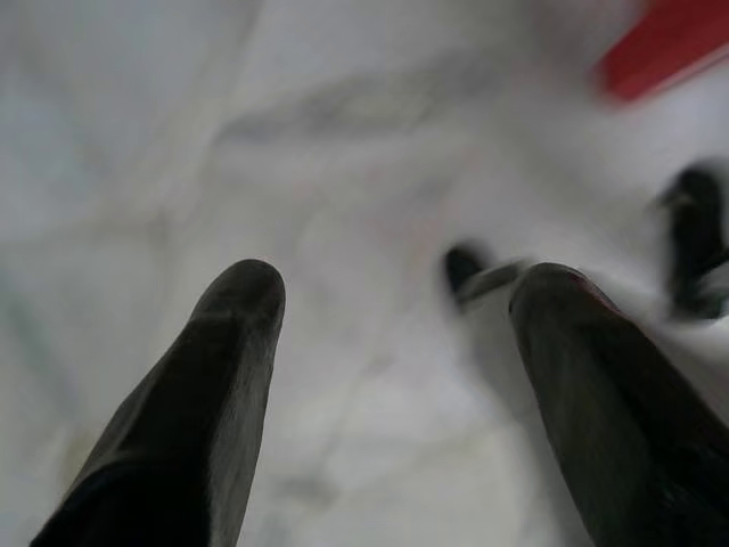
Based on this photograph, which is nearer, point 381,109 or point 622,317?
point 622,317

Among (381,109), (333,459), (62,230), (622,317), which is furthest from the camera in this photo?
(62,230)

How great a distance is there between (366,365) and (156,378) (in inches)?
22.65

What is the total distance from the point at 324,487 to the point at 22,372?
606 mm

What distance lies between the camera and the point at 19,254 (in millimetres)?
827

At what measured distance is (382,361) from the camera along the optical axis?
2.035 feet

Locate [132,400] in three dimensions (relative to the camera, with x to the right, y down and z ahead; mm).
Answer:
(-31, 17, 59)

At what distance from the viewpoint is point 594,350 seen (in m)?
0.068

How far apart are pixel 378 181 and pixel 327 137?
0.279ft

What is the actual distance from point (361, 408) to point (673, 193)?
48.5cm

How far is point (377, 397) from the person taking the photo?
0.630m

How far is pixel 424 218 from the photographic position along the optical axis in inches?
22.89

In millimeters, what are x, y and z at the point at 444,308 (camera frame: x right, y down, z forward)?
(104, 52, 598)

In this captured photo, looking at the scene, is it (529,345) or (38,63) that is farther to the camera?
(38,63)

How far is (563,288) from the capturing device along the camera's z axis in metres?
0.088

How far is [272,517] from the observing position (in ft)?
2.249

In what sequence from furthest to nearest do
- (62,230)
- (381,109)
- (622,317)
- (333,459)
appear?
(62,230) → (333,459) → (381,109) → (622,317)

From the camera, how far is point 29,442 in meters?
0.829

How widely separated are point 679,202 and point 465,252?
0.865ft

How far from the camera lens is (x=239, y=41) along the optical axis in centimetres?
59.4

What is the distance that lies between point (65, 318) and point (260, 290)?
0.901m

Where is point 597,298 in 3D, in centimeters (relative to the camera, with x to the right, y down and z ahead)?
(4.3, 0.6, 8.4)

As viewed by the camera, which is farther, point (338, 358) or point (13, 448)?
point (13, 448)
